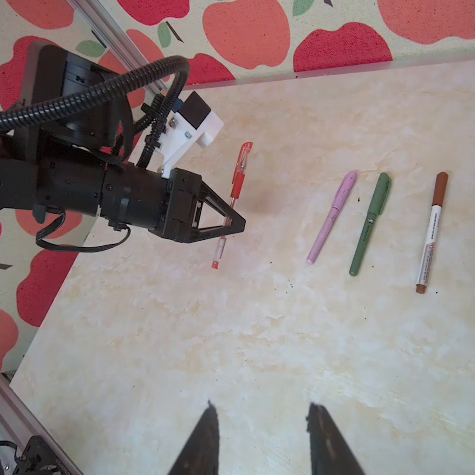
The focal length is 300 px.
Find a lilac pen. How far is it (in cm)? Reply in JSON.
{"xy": [348, 181], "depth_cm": 41.5}
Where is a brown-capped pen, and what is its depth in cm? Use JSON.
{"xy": [442, 175], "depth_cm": 35.9}
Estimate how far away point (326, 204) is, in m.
0.430
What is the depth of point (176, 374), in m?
0.436
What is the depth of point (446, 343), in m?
0.307
